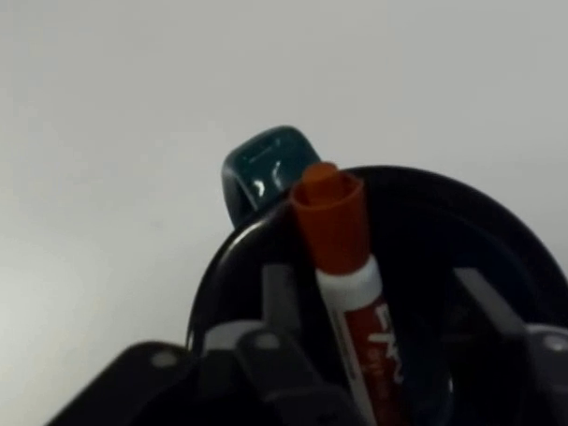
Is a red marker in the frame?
Yep
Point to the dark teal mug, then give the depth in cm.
(523, 242), 19 centimeters
